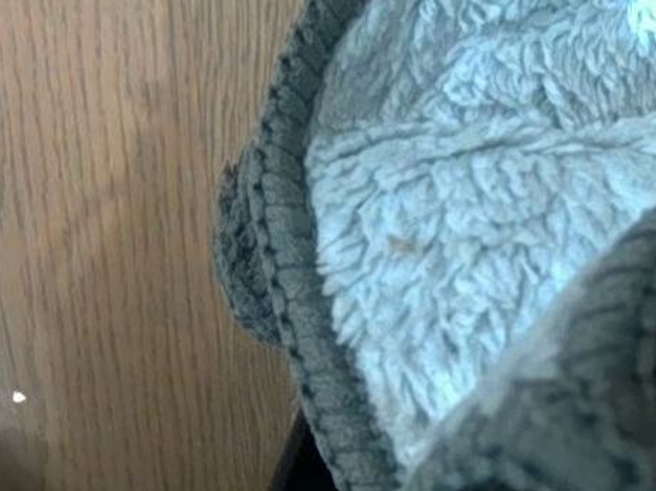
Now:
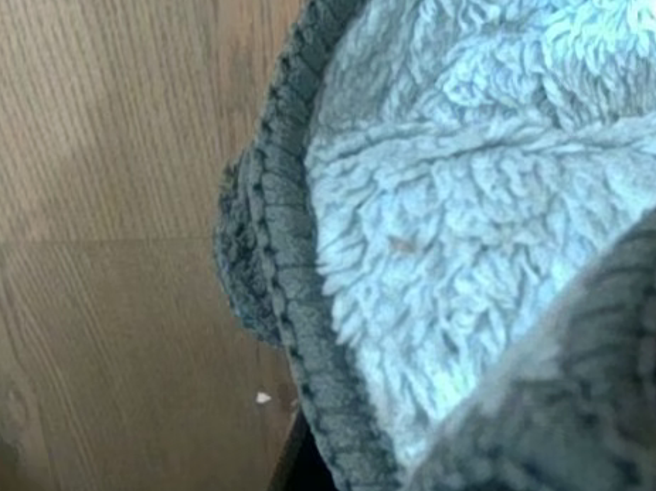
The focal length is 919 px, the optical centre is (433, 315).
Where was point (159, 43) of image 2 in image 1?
out of view
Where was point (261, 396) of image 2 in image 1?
[21, 396]
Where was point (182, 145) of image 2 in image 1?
out of view
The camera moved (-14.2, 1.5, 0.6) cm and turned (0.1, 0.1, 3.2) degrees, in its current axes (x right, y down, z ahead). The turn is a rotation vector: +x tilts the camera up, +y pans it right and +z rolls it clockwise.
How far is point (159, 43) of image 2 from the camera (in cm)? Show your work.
Same point in image 1: out of view, so can't triangulate
Estimated depth ≈ 45.8 cm
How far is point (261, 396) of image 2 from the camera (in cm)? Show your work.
Same point in image 1: (21, 396)
Lens distortion: small
Without the rotation = (21, 396) rotated by (-0.1, -0.1, -3.2) degrees = (24, 421)
Disparity in x = 24 - 261 = -237 px
Pixels from centre = 24 - 433 = -409 px
Depth = (focal length * move right - pixels from centre * move ahead) / disparity = (919 * (-14.2) - (-409) * 0.6) / (-237) = (-13049.8 - (-245.4)) / (-237) = -12804.4 / (-237) = 54.0 cm
